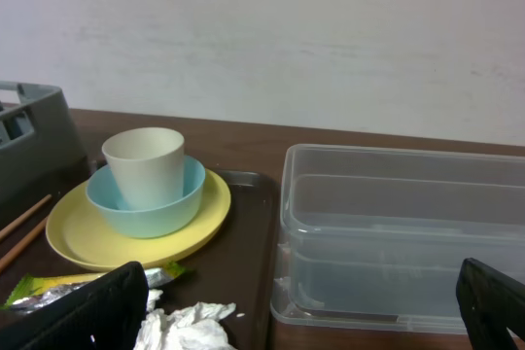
(1) With col = 1 - int(2 * x / width), which index would the yellow plate at <83, 238> get, column 1 or column 0?
[1] column 0
[2] column 1
Solution: 2
(2) False or true: from the camera, it is false that the thin wooden chopstick at <12, 227> is right of the light blue cup at <153, 223>?
[1] false
[2] true
Solution: 2
(3) In this photo, which way should my eyes move to go from the light blue cup at <153, 223> to the thin wooden chopstick at <12, 227>, right or left?
[1] right
[2] left
Solution: 2
